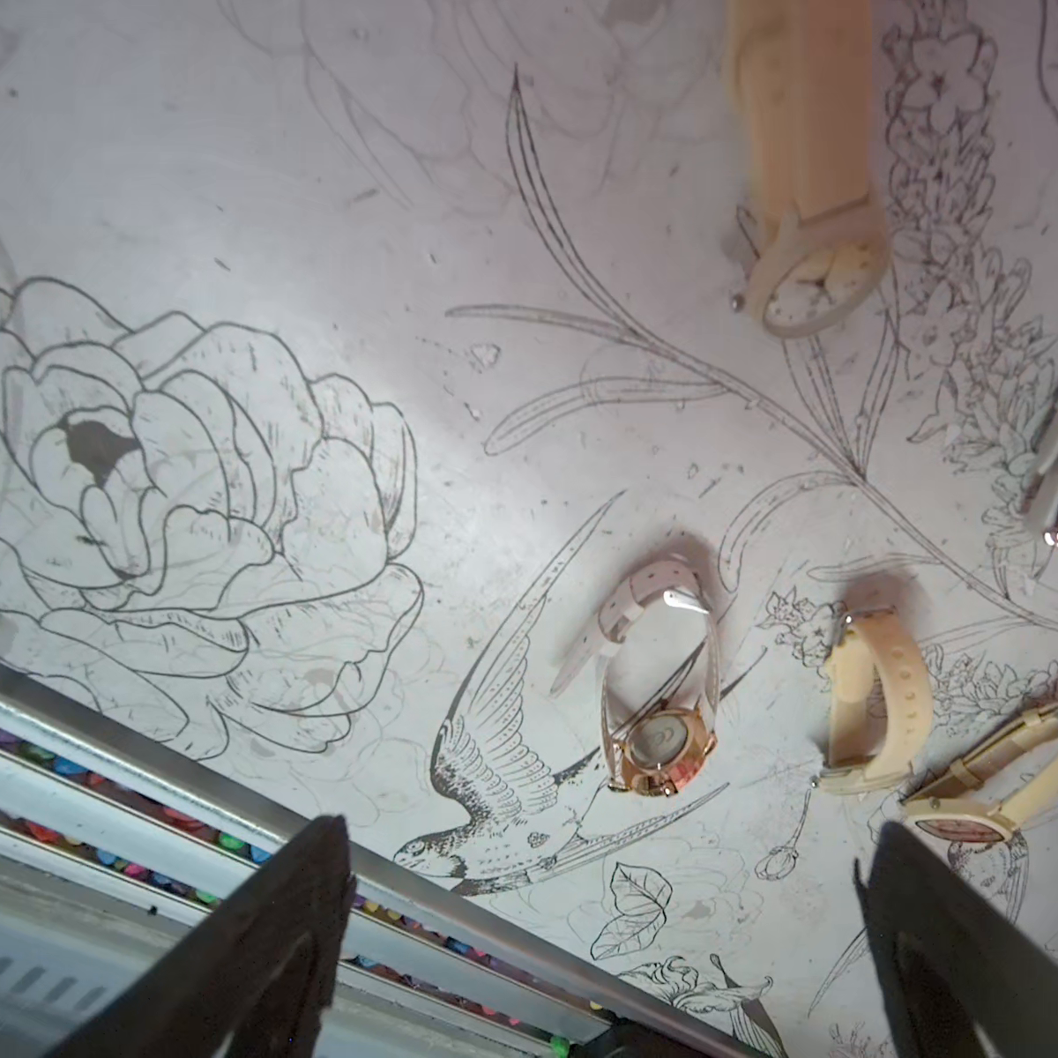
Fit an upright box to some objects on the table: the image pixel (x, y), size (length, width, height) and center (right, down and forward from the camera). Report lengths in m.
1. wristwatch: [665, 746], [0.078, 0.048, 0.028], [0.038, 0.048, 0.184] m

